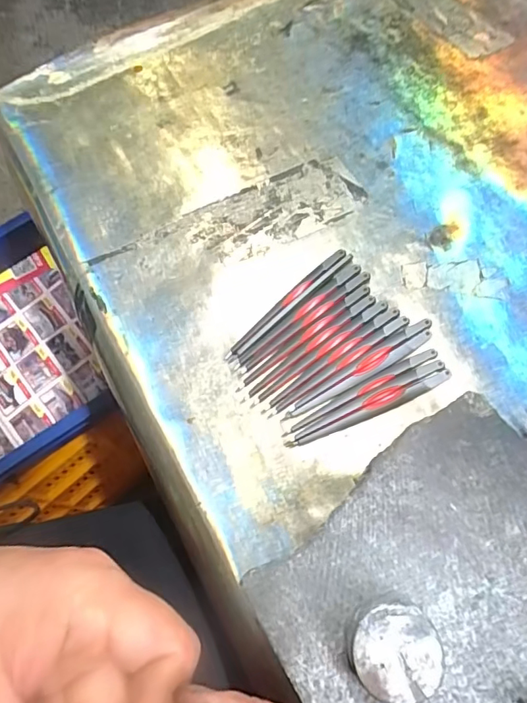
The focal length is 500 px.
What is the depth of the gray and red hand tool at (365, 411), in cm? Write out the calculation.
Edges: (286, 442), (449, 374)
Actual span across the line of sight ≈ 10.7 cm
Span in the image = √((449 − 286)² + (442 − 374)²) = 177 px
Distance = focal length × actual span / span in the image = 500 × 10.7 / 177 = 30.2 cm
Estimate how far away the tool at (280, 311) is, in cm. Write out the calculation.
Edges: (226, 356), (346, 252)
Actual span across the line of sight ≈ 10.5 cm
Span in the image = √((346 − 226)² + (356 − 252)²) = 159 px
Distance = focal length × actual span / span in the image = 500 × 10.5 / 159 = 33.0 cm
